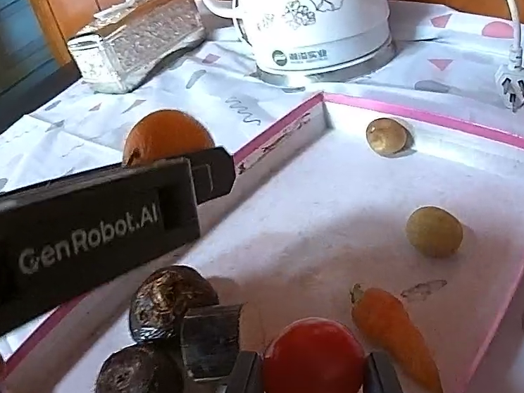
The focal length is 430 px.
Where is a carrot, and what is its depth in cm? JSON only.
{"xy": [394, 334], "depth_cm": 17.7}
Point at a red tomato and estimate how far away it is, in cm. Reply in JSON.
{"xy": [313, 365], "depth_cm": 11.6}
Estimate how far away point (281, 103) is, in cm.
37.7
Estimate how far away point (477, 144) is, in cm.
25.6
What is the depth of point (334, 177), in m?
0.28
